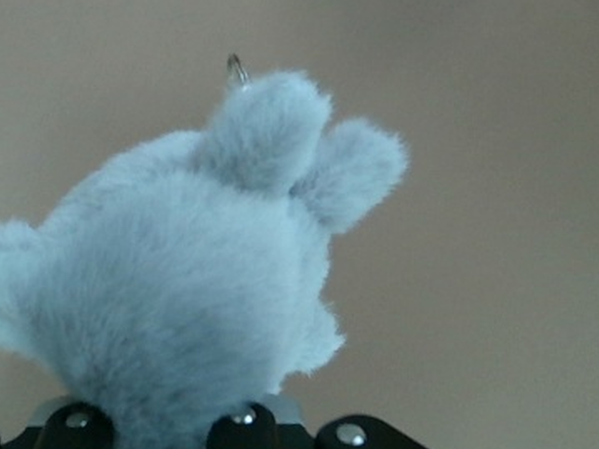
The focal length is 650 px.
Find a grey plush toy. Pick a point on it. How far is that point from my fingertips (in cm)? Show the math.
Where the fingertips would meet: pixel (174, 364), depth: about 16.4 cm
Grey plush toy: pixel (174, 267), depth: about 12.2 cm
Ahead = object depth - fingertip depth = 12.2 - 16.4 = -4.2 cm
Right of the fingertips: about 0.3 cm
Down from the fingertips: about -3.4 cm
Total distance = sqrt(ahead^2 + right^2 + down^2) = sqrt((-4.2)^2 + 0.3^2 + (-3.4)^2) = 5.4 cm
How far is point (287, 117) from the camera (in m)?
0.138
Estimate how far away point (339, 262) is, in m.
0.360
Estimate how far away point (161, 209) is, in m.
0.130
